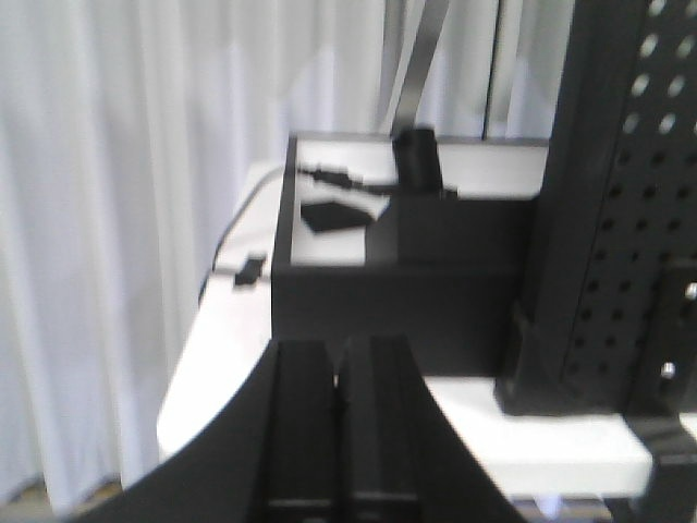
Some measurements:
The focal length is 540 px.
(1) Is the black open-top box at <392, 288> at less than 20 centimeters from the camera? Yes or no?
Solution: No
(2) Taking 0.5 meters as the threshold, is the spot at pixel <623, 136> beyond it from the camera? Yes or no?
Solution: No
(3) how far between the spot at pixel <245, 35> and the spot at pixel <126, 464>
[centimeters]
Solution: Close to 89.9 centimeters.
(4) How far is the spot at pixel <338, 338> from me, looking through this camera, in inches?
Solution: Roughly 11.9 inches from the viewpoint.
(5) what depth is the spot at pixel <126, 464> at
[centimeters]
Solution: It's 115.0 centimeters away.
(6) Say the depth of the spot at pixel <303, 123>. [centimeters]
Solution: Its depth is about 96.6 centimeters.
